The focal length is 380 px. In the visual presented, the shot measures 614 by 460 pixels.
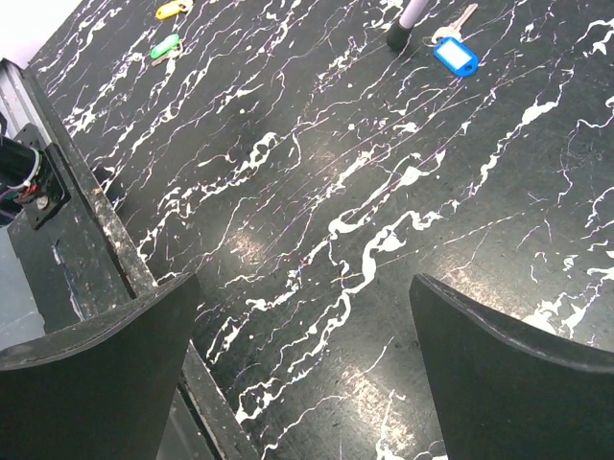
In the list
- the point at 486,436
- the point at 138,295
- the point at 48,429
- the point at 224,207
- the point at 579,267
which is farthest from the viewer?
the point at 138,295

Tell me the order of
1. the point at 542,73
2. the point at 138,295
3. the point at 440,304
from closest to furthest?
the point at 440,304, the point at 542,73, the point at 138,295

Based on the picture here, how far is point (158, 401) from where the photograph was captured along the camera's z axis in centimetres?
11.0

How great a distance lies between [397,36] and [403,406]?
0.33 meters

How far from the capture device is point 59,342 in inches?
3.09

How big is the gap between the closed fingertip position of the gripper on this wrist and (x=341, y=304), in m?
0.17

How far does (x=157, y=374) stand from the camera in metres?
0.11

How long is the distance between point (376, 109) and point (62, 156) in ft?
1.52

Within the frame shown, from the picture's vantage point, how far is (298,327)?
12.77 inches

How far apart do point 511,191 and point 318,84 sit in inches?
8.59

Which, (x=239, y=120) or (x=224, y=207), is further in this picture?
(x=239, y=120)

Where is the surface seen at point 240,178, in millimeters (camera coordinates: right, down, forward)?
(-71, -58, 398)

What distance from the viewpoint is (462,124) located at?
32.1 cm

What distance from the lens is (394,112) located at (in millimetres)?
350

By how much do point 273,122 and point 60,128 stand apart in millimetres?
376

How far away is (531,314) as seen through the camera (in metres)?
0.26

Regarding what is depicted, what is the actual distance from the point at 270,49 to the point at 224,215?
207mm

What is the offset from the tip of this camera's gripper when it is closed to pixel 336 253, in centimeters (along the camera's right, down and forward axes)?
(2.7, -0.2, 18.2)

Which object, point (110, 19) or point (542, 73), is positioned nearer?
point (542, 73)

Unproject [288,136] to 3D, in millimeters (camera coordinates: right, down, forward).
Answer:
(-20, -101, 390)

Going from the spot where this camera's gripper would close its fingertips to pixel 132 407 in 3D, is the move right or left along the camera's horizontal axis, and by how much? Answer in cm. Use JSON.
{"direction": "left", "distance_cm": 4.3}

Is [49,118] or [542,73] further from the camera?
[49,118]

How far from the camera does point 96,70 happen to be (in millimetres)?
570

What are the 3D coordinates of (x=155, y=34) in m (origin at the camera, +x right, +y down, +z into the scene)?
(-0.218, -0.287, 0.537)

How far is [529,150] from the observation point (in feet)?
0.96

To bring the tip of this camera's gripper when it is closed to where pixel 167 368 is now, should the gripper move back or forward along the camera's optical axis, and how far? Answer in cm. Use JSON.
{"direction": "back", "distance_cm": 3.1}

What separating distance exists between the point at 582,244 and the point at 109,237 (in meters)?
0.48
